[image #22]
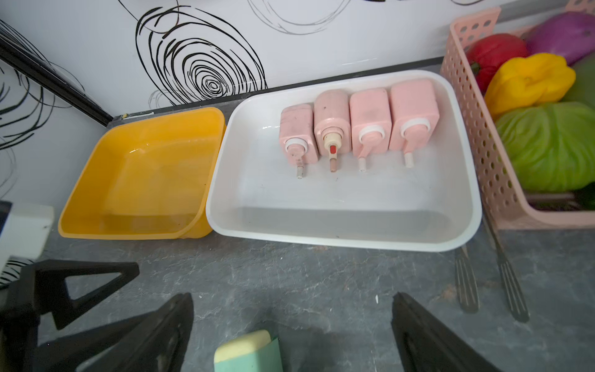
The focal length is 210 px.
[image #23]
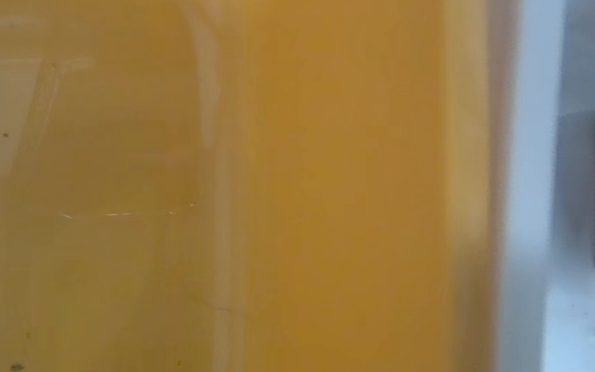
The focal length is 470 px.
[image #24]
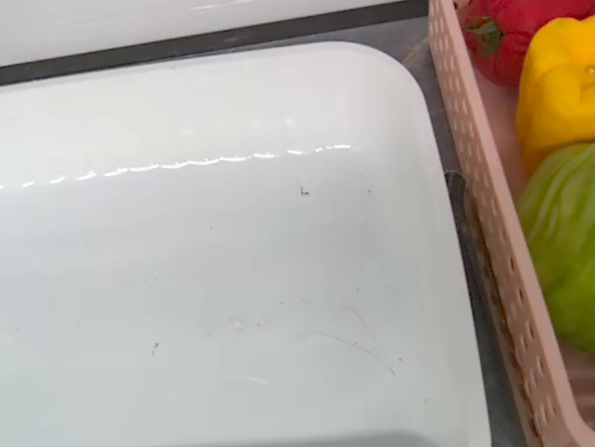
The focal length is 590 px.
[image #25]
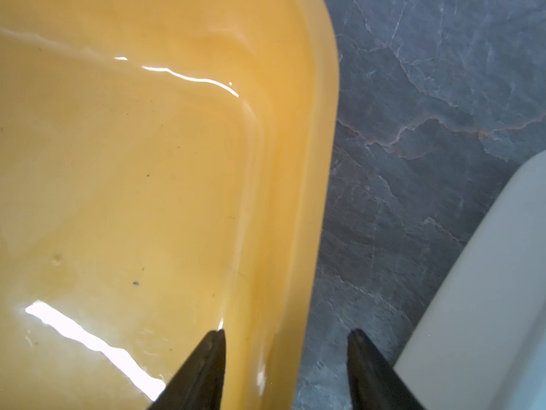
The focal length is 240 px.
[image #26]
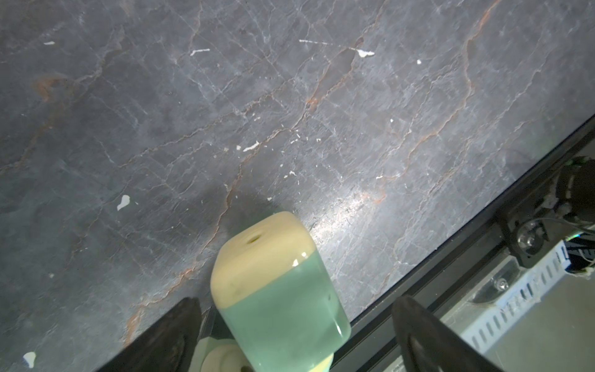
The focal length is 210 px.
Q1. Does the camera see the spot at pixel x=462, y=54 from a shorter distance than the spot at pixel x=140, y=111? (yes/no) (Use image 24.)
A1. Yes.

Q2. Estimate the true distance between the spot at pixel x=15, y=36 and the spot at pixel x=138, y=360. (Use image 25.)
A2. Looks like 15.8 centimeters.

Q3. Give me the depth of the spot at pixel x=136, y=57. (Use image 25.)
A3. I'd estimate 12.5 centimeters.

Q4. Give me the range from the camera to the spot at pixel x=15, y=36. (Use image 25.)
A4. 12.2 centimeters, roughly.

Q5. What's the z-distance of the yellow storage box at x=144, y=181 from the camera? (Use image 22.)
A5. The camera is 49.2 centimeters from the yellow storage box at x=144, y=181.

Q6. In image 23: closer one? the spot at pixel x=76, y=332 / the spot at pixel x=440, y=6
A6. Should be the spot at pixel x=440, y=6.

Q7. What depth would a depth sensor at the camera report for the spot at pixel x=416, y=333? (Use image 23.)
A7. The depth is 7.3 centimeters.

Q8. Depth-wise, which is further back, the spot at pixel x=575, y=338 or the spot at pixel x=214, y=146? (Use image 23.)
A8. It would be the spot at pixel x=575, y=338.

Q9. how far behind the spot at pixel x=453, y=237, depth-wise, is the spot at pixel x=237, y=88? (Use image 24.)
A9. Roughly 8.0 centimeters.

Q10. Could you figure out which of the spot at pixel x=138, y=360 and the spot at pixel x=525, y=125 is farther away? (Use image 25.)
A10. It would be the spot at pixel x=525, y=125.

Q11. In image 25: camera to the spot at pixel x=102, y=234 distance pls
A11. About 12.5 centimeters from the camera.

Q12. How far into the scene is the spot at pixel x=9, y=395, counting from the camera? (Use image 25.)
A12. The spot at pixel x=9, y=395 sits about 12.1 centimeters away.

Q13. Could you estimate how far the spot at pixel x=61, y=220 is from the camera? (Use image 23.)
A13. It's 10.8 centimeters away.

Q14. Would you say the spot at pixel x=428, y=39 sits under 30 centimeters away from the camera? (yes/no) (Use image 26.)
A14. Yes.

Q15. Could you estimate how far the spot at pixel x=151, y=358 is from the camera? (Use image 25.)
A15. Estimated at 12.6 centimeters.

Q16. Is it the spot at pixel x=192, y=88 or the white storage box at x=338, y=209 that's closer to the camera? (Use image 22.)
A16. Closer: the white storage box at x=338, y=209

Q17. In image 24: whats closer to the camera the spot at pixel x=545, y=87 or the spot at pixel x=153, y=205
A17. Should be the spot at pixel x=545, y=87.

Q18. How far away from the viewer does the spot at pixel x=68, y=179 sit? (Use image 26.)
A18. Looks like 14.1 centimeters.

